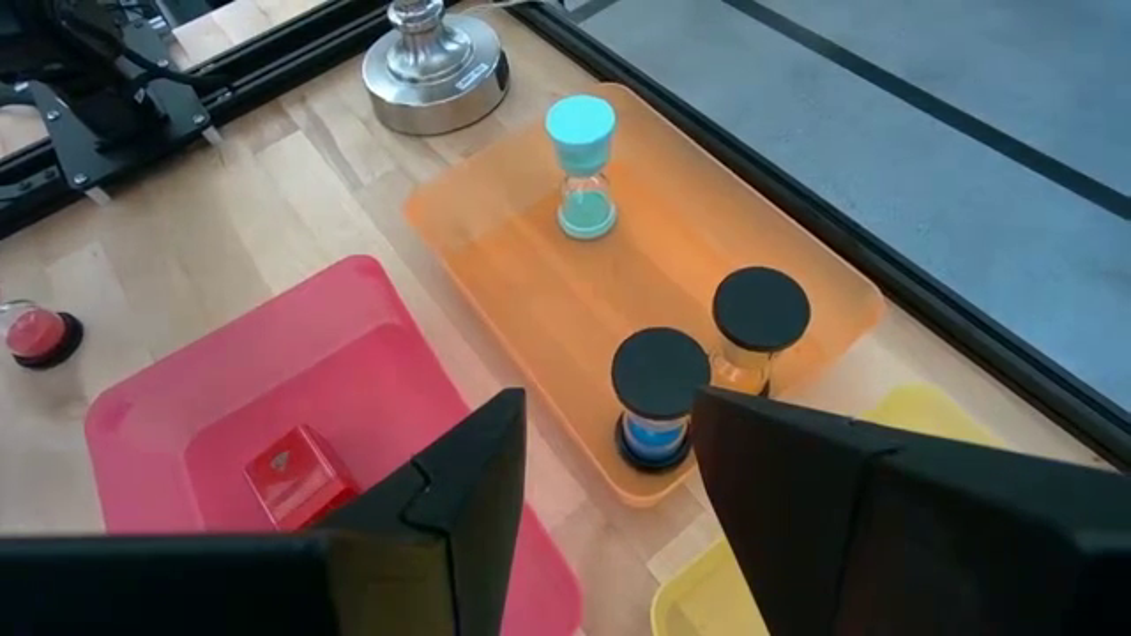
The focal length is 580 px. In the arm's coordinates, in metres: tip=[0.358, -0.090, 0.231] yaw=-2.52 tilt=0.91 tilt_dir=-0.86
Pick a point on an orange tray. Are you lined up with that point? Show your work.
Orange tray: pixel (562, 292)
Where the gripper would land, going straight down: (635, 579)
Error right in the picture: about -0.041 m
Error up in the picture: about 0.190 m
Picture right, in the arm's axes = (cos(yaw), sin(yaw)) = (cos(-2.52), sin(-2.52)) = (-0.813, -0.582)
Picture up, in the arm's axes = (-sin(yaw), cos(yaw)) = (0.582, -0.813)
Move = error right * picture right + error up * picture up = -0.041 * (-0.813, -0.582) + 0.190 * (0.582, -0.813) = (0.144, -0.131) m
Goal = tip + move = (0.358, -0.090) + (0.144, -0.131) = (0.502, -0.221) m
Length of the move = sqrt(0.144^2 + (-0.131)^2) = 0.195 m
Lined up (within 0.02 m)? 0.195 >= 0.02, so no
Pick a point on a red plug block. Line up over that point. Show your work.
Red plug block: pixel (301, 483)
Where the gripper would land, going straight down: (635, 579)
Error right in the picture: about -0.187 m
Error up in the picture: about 0.048 m
Picture right, in the arm's axes = (cos(yaw), sin(yaw)) = (cos(-2.52), sin(-2.52)) = (-0.813, -0.582)
Picture up, in the arm's axes = (-sin(yaw), cos(yaw)) = (0.582, -0.813)
Move = error right * picture right + error up * picture up = -0.187 * (-0.813, -0.582) + 0.048 * (0.582, -0.813) = (0.180, 0.070) m
Goal = tip + move = (0.358, -0.090) + (0.180, 0.070) = (0.538, -0.020) m
Length of the move = sqrt(0.180^2 + 0.070^2) = 0.193 m
Lined up already (within 0.02 m)? 0.193 >= 0.02, so no
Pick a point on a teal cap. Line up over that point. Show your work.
Teal cap: pixel (584, 115)
Where the gripper would land, going straight down: (635, 579)
Error right in the picture: about -0.015 m
Error up in the picture: about 0.258 m
Picture right, in the arm's axes = (cos(yaw), sin(yaw)) = (cos(-2.52), sin(-2.52)) = (-0.813, -0.582)
Picture up, in the arm's axes = (-sin(yaw), cos(yaw)) = (0.582, -0.813)
Move = error right * picture right + error up * picture up = -0.015 * (-0.813, -0.582) + 0.258 * (0.582, -0.813) = (0.162, -0.201) m
Goal = tip + move = (0.358, -0.090) + (0.162, -0.201) = (0.520, -0.291) m
Length of the move = sqrt(0.162^2 + (-0.201)^2) = 0.258 m
Lined up already (within 0.02 m)? 0.258 >= 0.02, so no
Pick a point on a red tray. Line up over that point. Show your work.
Red tray: pixel (320, 363)
Where the gripper would land, going straight down: (635, 579)
Error right in the picture: about -0.212 m
Error up in the picture: about 0.141 m
Picture right, in the arm's axes = (cos(yaw), sin(yaw)) = (cos(-2.52), sin(-2.52)) = (-0.813, -0.582)
Picture up, in the arm's axes = (-sin(yaw), cos(yaw)) = (0.582, -0.813)
Move = error right * picture right + error up * picture up = -0.212 * (-0.813, -0.582) + 0.141 * (0.582, -0.813) = (0.254, 0.009) m
Goal = tip + move = (0.358, -0.090) + (0.254, 0.009) = (0.612, -0.081) m
Length of the move = sqrt(0.254^2 + 0.009^2) = 0.254 m
Lined up already (within 0.02 m)? 0.254 >= 0.02, so no
